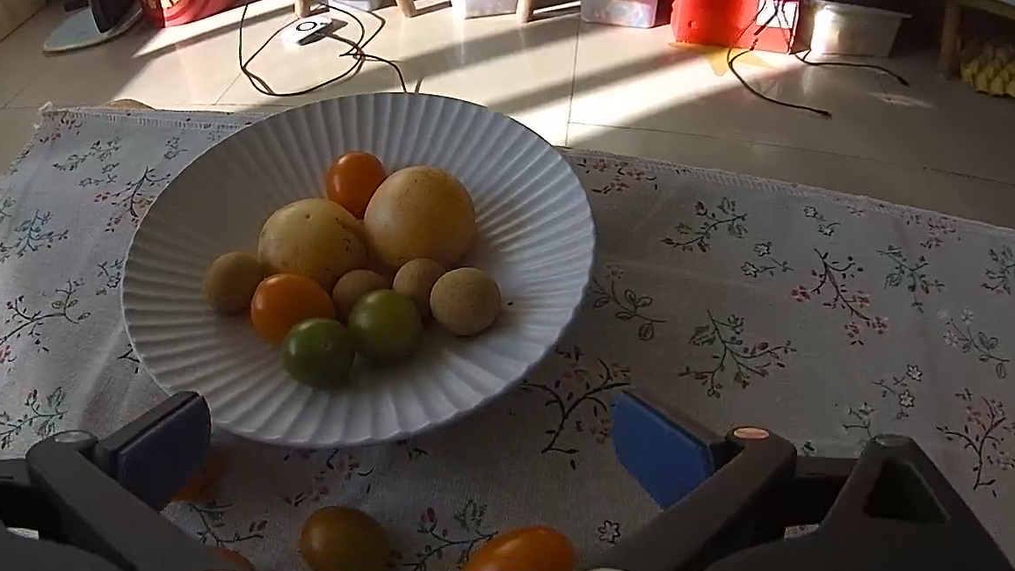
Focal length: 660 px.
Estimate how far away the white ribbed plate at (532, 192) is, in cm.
27.8
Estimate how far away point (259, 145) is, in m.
0.343
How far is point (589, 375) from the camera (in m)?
0.257
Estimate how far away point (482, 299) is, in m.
0.247
